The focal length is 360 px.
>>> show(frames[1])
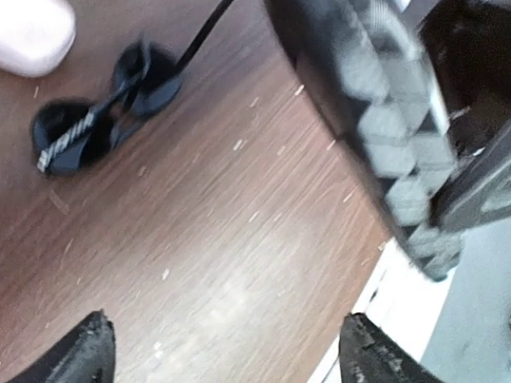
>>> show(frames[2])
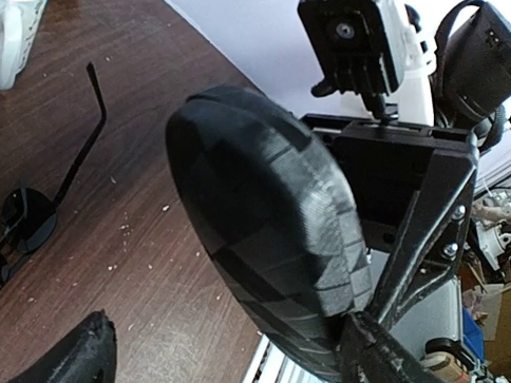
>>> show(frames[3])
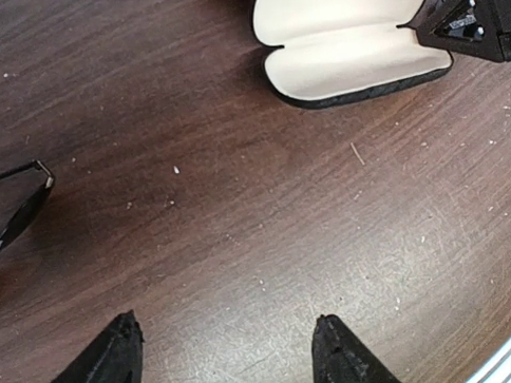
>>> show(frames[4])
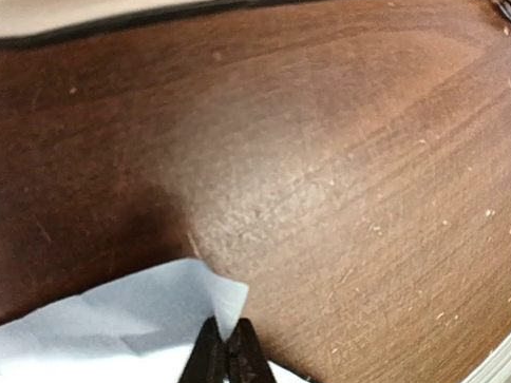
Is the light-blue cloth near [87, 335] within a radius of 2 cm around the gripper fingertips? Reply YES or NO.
NO

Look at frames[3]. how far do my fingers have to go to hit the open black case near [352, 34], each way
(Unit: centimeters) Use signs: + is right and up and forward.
[+9.6, +6.4, +20.4]

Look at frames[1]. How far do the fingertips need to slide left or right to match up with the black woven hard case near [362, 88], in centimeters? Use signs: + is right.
+2.7

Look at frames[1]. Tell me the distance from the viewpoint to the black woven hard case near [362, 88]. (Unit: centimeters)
6.8

